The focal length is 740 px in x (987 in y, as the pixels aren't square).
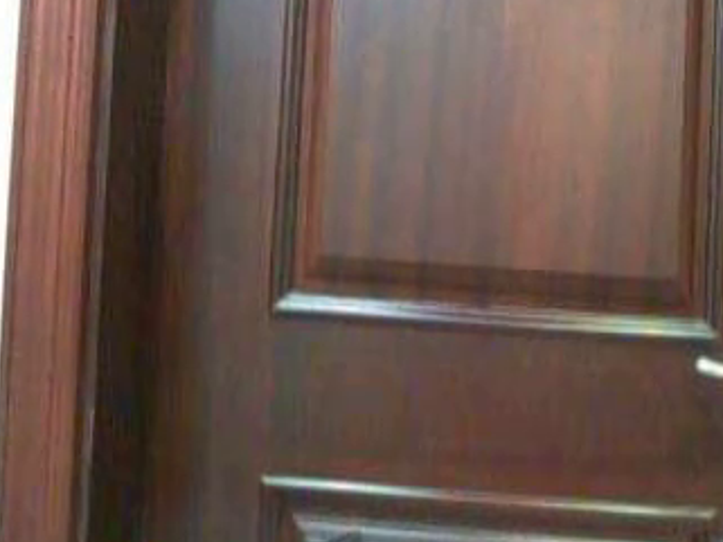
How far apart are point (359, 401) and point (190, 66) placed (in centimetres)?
30.5

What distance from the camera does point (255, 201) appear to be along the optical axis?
76.0 centimetres

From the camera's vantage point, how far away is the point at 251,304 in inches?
29.63

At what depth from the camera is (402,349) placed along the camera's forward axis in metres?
0.717

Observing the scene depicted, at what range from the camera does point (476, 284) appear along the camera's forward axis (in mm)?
707

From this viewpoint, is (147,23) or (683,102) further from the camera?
(147,23)

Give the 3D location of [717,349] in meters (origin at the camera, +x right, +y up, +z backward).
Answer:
(0.339, -0.056, -0.648)

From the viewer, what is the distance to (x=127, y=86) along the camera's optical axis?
2.354ft

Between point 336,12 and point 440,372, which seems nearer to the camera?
point 440,372

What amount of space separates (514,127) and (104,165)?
1.216ft

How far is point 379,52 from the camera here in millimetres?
747

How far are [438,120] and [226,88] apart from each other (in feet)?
0.702

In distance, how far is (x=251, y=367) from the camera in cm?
74.8

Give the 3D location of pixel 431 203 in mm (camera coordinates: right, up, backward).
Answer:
(71, 49, -723)

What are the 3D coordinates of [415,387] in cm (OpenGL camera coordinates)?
(5.5, -8.6, -71.1)

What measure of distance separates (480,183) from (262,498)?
1.031ft

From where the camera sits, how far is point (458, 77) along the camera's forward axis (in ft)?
2.387

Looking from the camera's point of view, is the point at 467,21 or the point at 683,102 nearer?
the point at 683,102

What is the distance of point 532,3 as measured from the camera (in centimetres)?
71.7

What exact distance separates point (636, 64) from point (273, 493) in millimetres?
475

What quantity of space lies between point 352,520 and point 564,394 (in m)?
0.224
